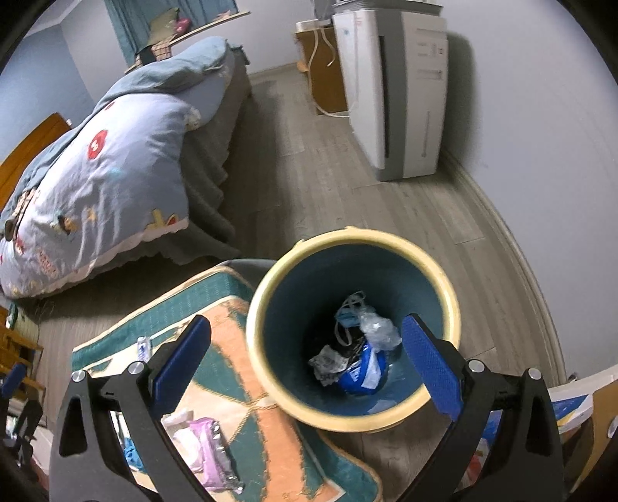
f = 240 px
Please report the distance between the lens and the pink wrapper at 208,444. Report lengths in metres. Leave out the unit.
0.208

Please report the distance between the lens and the spot at 330,197. Report lengths in metres. Leave out the unit.
0.756

Okay, the spot at 497,263 versus the spot at 324,279: which one's closer to the camera?
spot at 324,279

